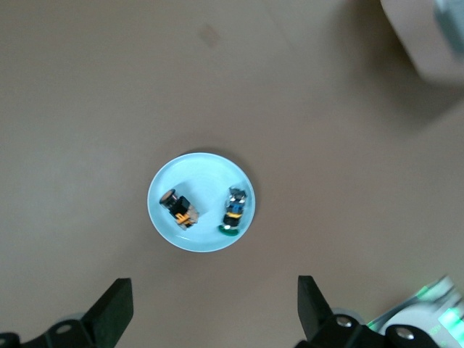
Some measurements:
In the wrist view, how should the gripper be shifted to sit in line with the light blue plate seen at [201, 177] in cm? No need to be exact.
Left by 5 cm, up by 3 cm.

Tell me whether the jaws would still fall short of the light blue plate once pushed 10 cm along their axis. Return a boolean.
True

